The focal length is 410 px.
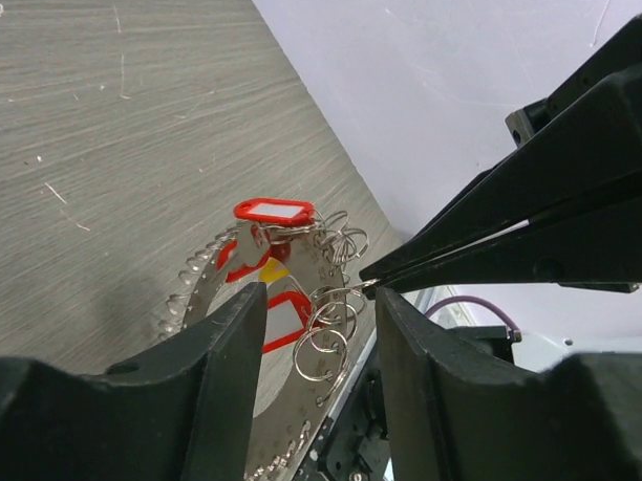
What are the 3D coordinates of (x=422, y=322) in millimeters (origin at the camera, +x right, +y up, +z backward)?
(26, -21, -104)

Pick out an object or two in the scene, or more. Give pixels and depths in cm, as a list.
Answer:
- red tag [274,210]: 20.1 cm
- yellow tag [273,271]: 19.7 cm

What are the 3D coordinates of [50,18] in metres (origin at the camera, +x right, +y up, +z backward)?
(-0.203, 0.167, -0.310)

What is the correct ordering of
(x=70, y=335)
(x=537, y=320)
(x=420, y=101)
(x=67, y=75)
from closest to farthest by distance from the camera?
(x=70, y=335) → (x=67, y=75) → (x=420, y=101) → (x=537, y=320)

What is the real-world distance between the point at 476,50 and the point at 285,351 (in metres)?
0.430

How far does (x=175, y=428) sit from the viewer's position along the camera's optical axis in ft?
0.199

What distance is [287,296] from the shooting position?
18.4 cm

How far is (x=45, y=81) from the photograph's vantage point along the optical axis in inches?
11.32

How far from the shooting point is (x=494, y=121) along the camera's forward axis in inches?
21.13

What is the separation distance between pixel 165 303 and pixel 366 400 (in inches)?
8.49

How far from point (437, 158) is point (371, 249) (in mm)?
176

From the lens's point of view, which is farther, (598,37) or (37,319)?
(598,37)

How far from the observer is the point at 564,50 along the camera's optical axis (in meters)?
0.473

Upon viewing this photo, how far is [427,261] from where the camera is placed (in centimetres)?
15.4

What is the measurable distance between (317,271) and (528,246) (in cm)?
8.7

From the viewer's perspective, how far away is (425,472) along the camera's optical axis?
0.078 meters

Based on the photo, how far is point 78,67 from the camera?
31.1 centimetres
